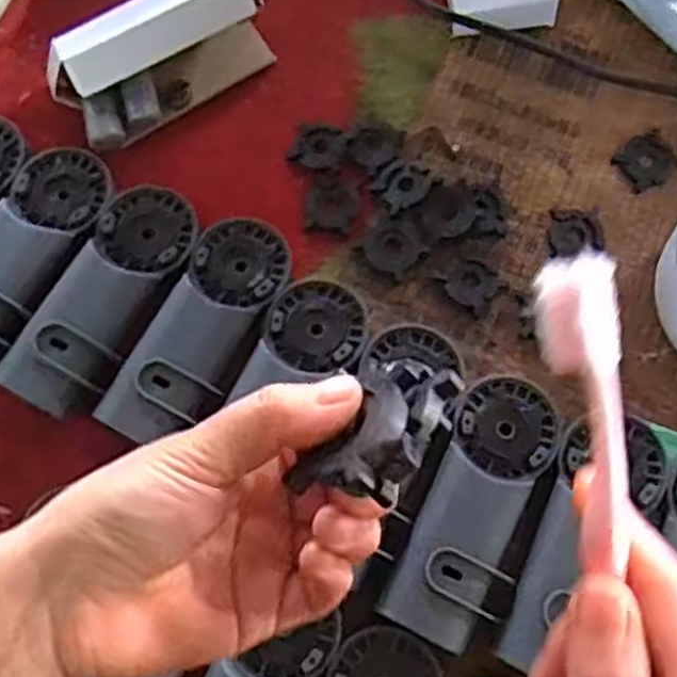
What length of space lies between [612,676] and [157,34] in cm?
48.8

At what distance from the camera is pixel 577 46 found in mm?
600

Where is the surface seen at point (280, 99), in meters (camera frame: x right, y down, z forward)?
(-0.043, -0.177, 0.611)

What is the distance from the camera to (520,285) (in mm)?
567

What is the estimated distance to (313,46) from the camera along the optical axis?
2.019 ft

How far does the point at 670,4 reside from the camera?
0.545 meters

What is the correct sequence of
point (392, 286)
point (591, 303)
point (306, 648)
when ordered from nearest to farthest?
point (591, 303) < point (306, 648) < point (392, 286)

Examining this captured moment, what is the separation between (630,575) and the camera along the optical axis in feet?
0.780

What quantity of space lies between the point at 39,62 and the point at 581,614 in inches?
21.65

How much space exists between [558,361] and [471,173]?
366mm

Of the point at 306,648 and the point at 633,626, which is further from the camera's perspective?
the point at 306,648

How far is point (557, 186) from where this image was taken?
0.578 meters

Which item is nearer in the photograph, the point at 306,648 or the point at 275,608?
the point at 275,608

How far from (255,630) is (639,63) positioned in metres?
0.494

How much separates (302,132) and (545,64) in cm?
18.7

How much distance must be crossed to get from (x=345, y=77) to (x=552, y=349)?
0.434 meters

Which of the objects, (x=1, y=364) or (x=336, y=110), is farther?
(x=336, y=110)

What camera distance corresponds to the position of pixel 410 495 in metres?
0.506

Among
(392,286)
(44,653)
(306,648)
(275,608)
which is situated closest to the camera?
(44,653)

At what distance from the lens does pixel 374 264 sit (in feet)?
1.862

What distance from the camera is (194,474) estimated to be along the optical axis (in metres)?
0.249

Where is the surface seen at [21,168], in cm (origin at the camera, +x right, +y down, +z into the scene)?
(-21.8, -11.7, 57.5)

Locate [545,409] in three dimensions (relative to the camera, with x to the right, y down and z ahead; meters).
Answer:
(0.130, 0.045, 0.523)
